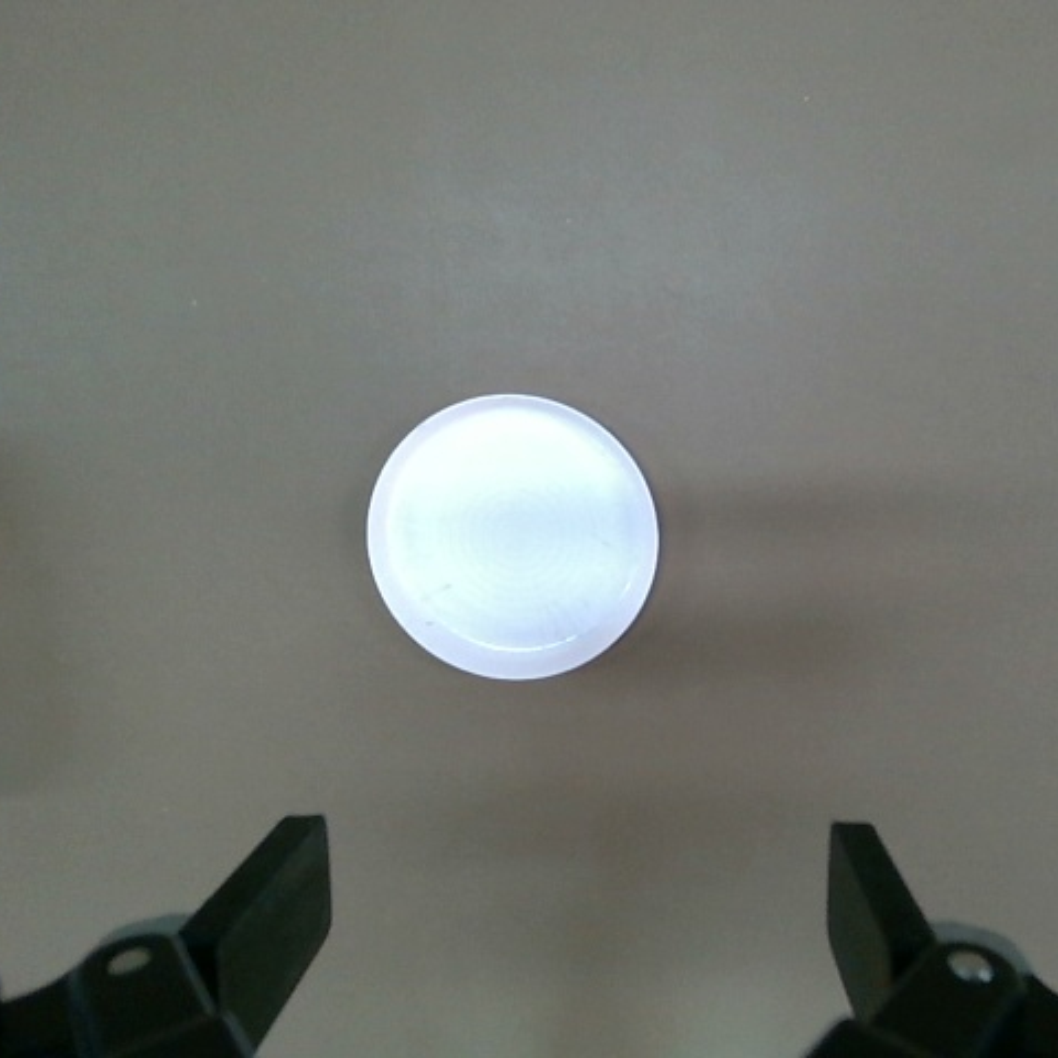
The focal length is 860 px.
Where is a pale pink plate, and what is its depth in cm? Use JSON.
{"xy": [512, 538], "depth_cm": 55.1}
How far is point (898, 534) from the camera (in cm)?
55.0
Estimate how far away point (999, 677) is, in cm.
56.5
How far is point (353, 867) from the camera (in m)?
0.596
